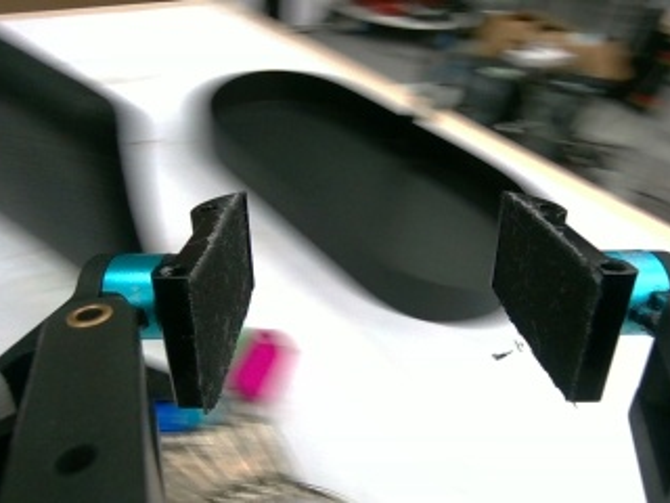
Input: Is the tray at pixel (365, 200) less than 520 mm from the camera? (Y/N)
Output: Y.
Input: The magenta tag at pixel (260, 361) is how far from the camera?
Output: About 203 mm.
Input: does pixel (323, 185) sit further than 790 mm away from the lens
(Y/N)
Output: N.
